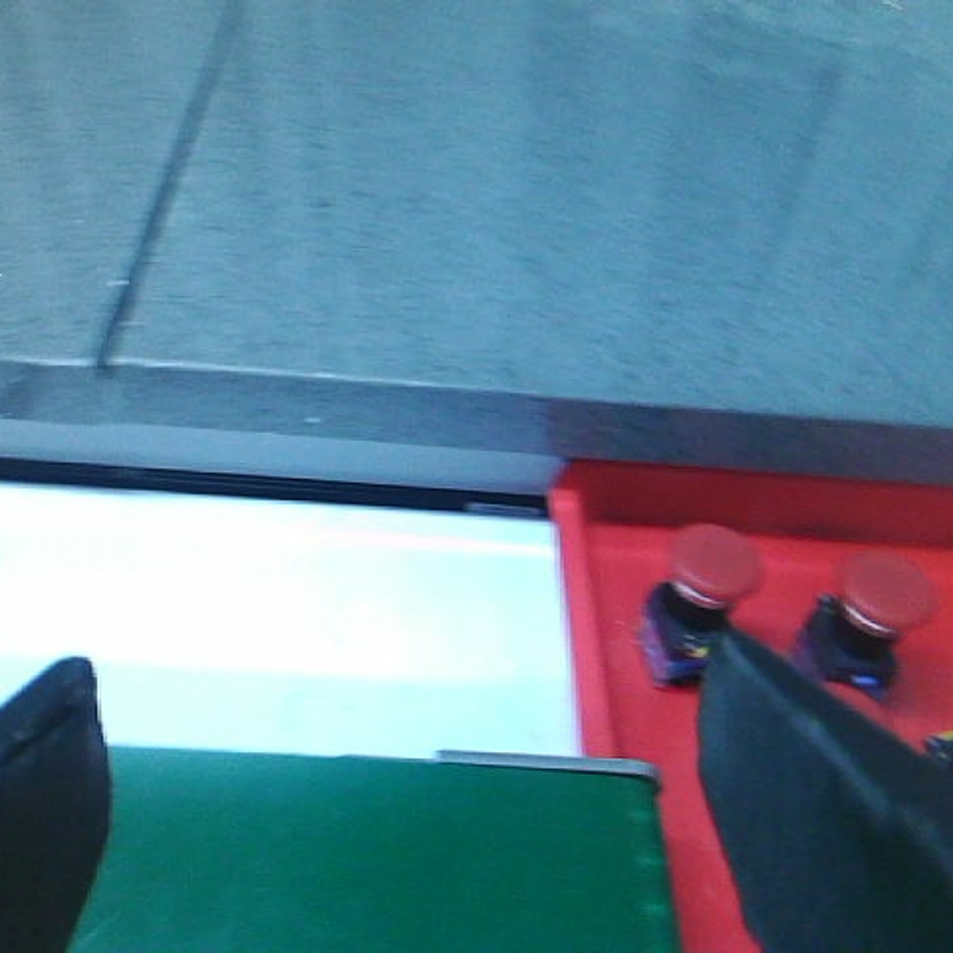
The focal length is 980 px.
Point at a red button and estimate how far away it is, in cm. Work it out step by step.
Location: (713, 560)
Opposite edges: (672, 565), (759, 565)
Size in pixels = 759 - 672 = 87 px
Actual size: about 3.5 cm
Distance = focal length * actual size / size in pixels = 980 * 3.5 / 87 = 39.4 cm
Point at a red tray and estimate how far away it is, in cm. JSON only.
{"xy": [618, 511], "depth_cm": 50.0}
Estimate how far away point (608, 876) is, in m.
0.315
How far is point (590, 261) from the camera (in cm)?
51.7
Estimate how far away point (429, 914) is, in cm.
30.4
